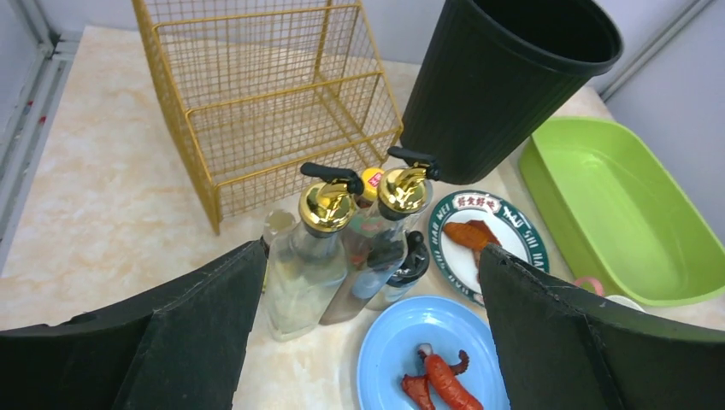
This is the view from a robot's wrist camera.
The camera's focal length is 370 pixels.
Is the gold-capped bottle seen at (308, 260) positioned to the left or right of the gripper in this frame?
From what I can see, left.
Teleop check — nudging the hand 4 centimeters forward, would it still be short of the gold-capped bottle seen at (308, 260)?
yes
